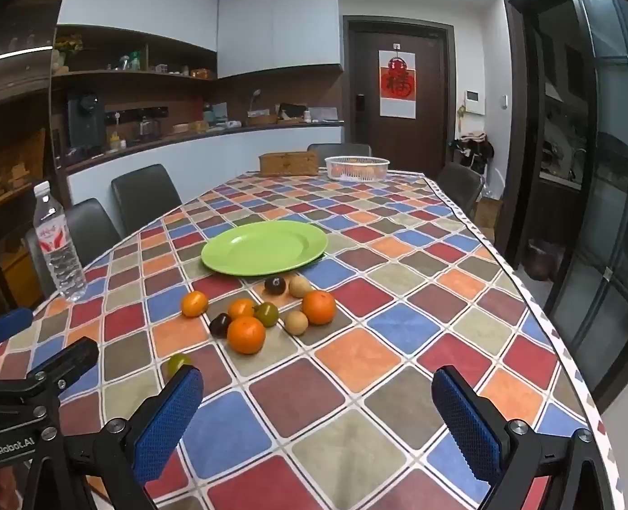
**Point x=526, y=202 or point x=353, y=504, farther from camera?**
point x=526, y=202

**How far away from the viewer does point x=253, y=95 sit in m? Just the number.**
2.21

**How much is the distance from point x=353, y=504 to point x=333, y=263 in m? Just the number.**
0.35

